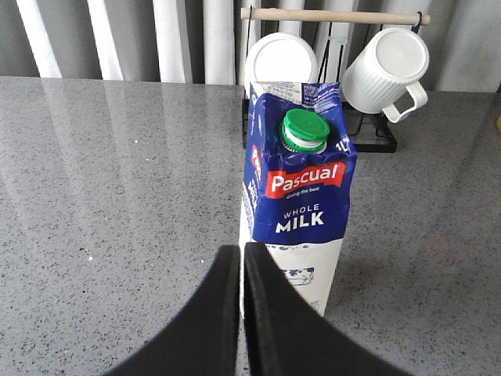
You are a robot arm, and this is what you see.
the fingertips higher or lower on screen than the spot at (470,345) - higher
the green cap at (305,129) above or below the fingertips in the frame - above
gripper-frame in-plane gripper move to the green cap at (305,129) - 37 mm to the right, 13 mm up
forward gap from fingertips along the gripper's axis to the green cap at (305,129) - 135 mm
